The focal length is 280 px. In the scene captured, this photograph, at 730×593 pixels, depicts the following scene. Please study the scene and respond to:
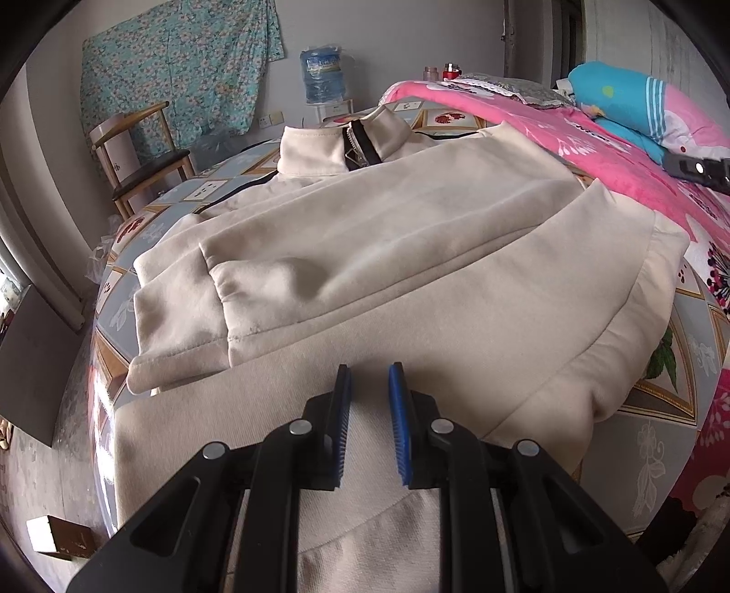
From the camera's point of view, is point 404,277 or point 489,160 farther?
point 489,160

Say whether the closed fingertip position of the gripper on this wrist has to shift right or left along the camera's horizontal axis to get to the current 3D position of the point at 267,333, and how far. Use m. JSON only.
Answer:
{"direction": "left", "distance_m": 0.047}

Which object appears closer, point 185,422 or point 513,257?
point 185,422

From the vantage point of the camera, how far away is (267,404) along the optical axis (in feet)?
0.367

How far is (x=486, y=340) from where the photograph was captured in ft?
0.423

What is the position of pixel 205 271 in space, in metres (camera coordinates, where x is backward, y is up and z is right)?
(-0.170, 0.025, -0.110)

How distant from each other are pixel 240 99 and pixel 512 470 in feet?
6.457

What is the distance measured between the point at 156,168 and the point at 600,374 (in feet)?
4.609

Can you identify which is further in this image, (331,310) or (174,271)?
(174,271)

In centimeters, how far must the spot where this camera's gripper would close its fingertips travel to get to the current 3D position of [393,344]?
2.2

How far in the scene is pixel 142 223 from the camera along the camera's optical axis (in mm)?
311

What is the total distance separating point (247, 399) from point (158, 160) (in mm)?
1445

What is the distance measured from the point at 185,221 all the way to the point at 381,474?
0.942 ft

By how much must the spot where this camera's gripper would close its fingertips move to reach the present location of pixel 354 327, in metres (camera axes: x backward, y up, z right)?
(-0.005, 0.025, -0.005)

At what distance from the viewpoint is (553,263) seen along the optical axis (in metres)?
0.156

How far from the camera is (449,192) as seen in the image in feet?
0.742

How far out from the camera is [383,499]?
9.0cm

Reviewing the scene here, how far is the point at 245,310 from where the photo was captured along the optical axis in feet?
0.460

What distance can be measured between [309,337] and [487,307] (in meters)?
0.093

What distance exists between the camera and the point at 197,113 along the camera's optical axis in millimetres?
1177

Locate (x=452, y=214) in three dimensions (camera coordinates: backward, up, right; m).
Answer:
(-0.197, 0.070, 0.065)

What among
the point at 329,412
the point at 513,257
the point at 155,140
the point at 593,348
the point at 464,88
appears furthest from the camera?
the point at 155,140

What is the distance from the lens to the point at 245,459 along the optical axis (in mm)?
68

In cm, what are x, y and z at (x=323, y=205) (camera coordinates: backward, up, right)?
(-22.8, 8.8, -3.6)

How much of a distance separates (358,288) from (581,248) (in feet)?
0.560

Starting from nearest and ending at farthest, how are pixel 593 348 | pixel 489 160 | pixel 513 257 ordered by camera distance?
pixel 593 348 → pixel 513 257 → pixel 489 160

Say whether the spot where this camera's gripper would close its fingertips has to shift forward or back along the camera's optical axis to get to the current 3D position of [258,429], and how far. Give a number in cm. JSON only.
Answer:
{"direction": "back", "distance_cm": 2.6}
